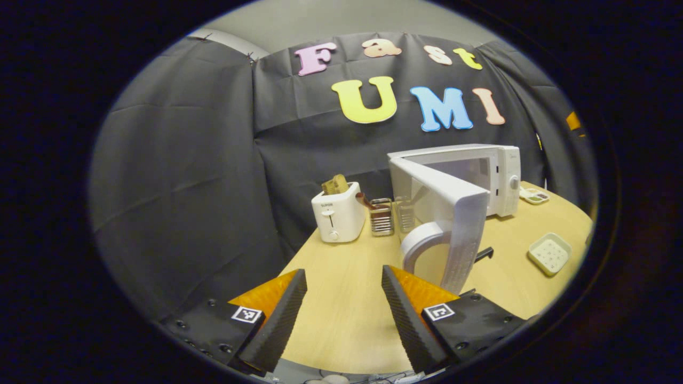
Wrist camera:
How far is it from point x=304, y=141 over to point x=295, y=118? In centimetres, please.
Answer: 16.8 centimetres.
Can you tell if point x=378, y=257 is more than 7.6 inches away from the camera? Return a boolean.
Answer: True
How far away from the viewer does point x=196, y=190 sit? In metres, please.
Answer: 0.520 metres.
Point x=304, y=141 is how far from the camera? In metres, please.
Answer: 0.850 metres.
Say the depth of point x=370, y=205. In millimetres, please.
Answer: 510 millimetres.
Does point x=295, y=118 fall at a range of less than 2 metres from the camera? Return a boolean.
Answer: True
